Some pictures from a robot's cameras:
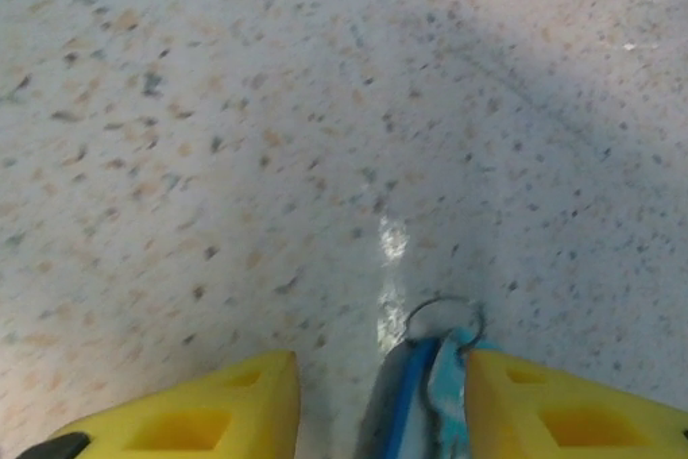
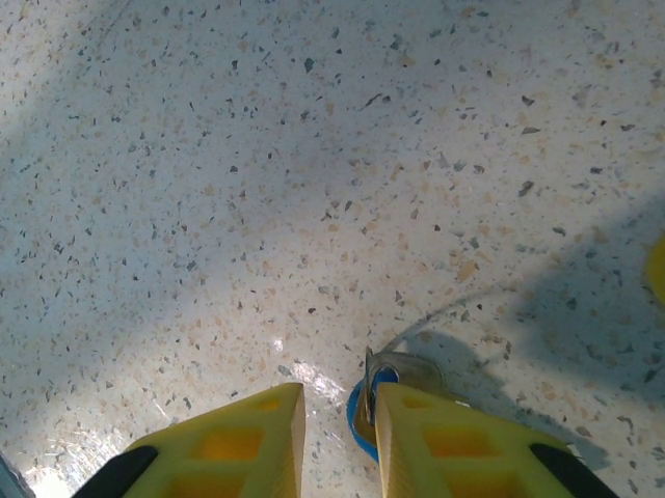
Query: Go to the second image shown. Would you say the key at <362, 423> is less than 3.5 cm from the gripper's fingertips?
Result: Yes.
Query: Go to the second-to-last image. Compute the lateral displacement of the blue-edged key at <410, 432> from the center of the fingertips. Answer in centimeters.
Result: 0.6 cm right.
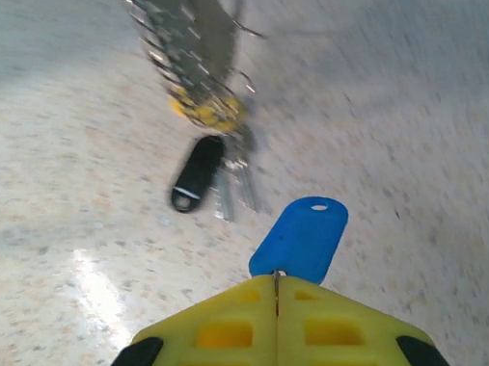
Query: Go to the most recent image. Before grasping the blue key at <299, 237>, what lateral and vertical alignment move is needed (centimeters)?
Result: 0.7 cm right, 0.1 cm up.
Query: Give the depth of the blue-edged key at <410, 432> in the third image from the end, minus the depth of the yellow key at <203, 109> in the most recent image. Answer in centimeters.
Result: -8.4 cm.
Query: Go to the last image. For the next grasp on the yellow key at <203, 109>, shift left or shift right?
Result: Left.
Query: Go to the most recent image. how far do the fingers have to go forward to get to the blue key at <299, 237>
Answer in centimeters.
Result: 2.2 cm.
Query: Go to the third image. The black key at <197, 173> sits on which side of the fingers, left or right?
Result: Left.
